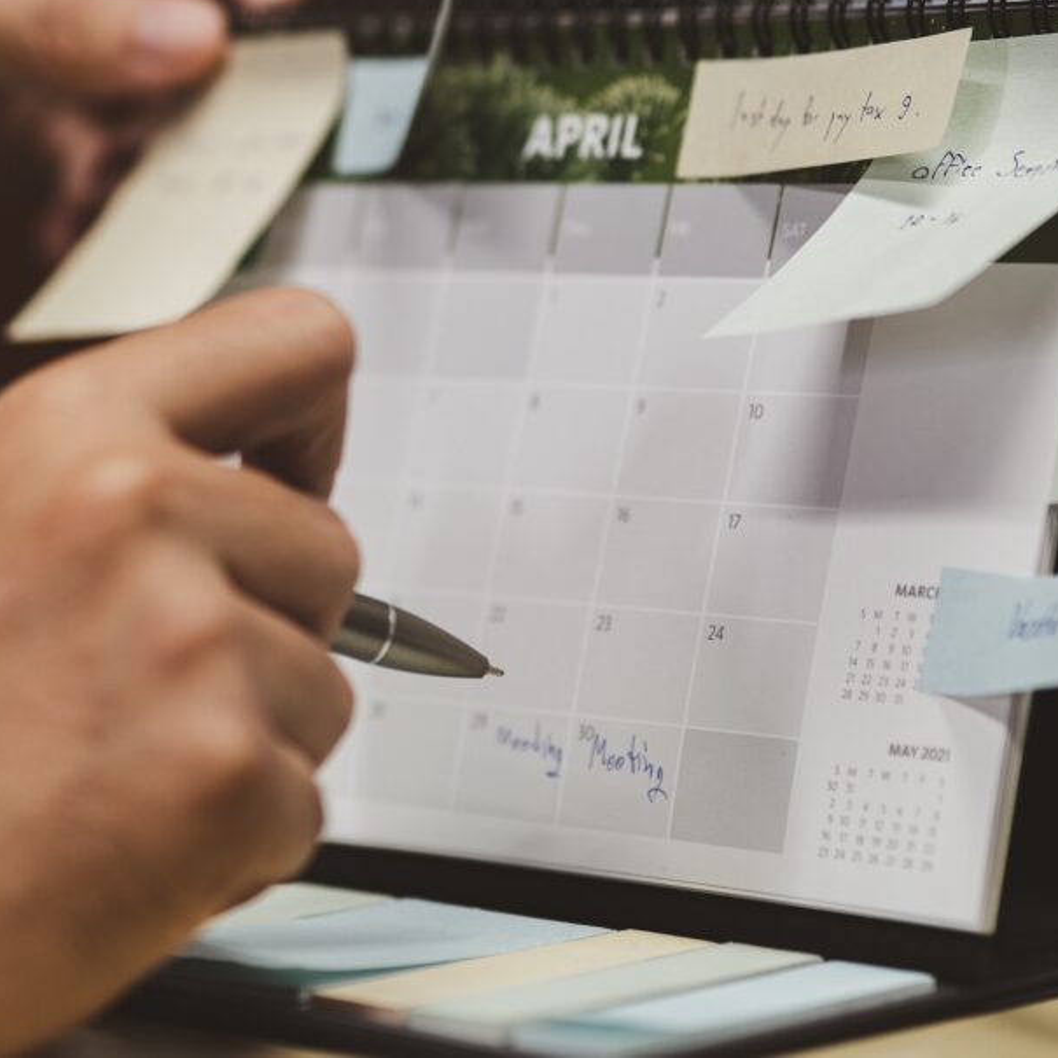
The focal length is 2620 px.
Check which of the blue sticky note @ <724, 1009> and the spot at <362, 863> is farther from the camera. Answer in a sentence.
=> The farther one is the spot at <362, 863>.
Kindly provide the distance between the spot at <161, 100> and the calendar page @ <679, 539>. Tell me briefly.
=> Just about 0.202m.
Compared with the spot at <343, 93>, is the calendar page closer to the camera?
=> Yep.
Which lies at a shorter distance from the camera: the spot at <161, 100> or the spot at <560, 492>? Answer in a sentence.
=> It looks like the spot at <560, 492> is nearer.
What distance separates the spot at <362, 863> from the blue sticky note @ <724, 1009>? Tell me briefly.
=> roughly 0.110m
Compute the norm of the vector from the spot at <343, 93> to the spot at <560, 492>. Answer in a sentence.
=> That's roughly 0.121m.
